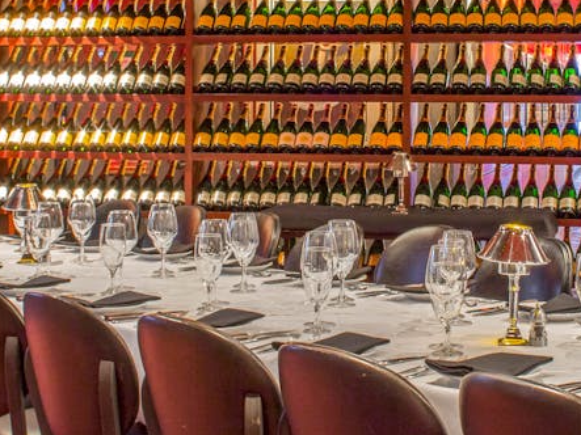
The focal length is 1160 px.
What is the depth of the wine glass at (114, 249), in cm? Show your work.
Endpoints: (119, 220), (111, 291)
Actual span ~ 21.5 cm
Apparent span = sqrt((119 - 111)**2 + (291 - 220)**2) = 71 px
Depth = focal length * actual span / apparent span = 1160 * 21.5 / 71 = 351.3 cm
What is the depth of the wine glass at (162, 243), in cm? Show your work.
Endpoints: (162, 202), (162, 277)
Actual span ~ 23.7 cm
Apparent span = 277 - 202 = 75 px
Depth = focal length * actual span / apparent span = 1160 * 23.7 / 75 = 366.6 cm
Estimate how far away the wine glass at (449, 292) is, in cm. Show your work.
Endpoints: (448, 242), (439, 358)
Actual span ~ 27.5 cm
Apparent span = sqrt((448 - 439)**2 + (358 - 242)**2) = 116 px
Depth = focal length * actual span / apparent span = 1160 * 27.5 / 116 = 275.0 cm
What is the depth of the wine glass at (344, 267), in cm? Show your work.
Endpoints: (342, 219), (352, 304)
Actual span ~ 24.2 cm
Apparent span = sqrt((352 - 342)**2 + (304 - 219)**2) = 86 px
Depth = focal length * actual span / apparent span = 1160 * 24.2 / 86 = 326.4 cm
